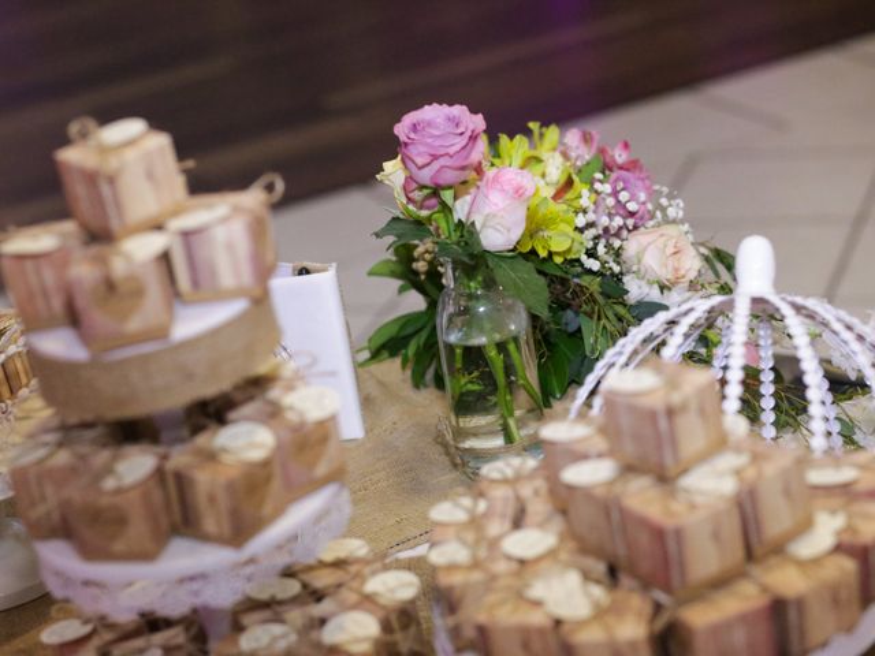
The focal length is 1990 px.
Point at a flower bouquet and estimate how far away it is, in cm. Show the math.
Pixel: (525, 260)
Edge pixels: (367, 345), (681, 205)
Apparent size = sqrt((681 - 367)**2 + (345 - 205)**2) = 344 px
True size ~ 26.8 cm
Depth = focal length * true size / apparent size = 1990 * 26.8 / 344 = 155.0 cm
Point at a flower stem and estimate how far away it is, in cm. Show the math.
Pixel: (502, 392)
Edge pixels: (491, 343), (514, 443)
Apparent size = sqrt((514 - 491)**2 + (443 - 343)**2) = 103 px
True size ~ 7.9 cm
Depth = focal length * true size / apparent size = 1990 * 7.9 / 103 = 152.6 cm
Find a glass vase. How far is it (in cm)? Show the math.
Pixel: (487, 366)
Edge pixels: (473, 265), (498, 457)
Apparent size = sqrt((498 - 473)**2 + (457 - 265)**2) = 194 px
True size ~ 14.9 cm
Depth = focal length * true size / apparent size = 1990 * 14.9 / 194 = 152.8 cm
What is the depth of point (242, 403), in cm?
123.9
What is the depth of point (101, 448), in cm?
122.4
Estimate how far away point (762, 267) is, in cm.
135.3
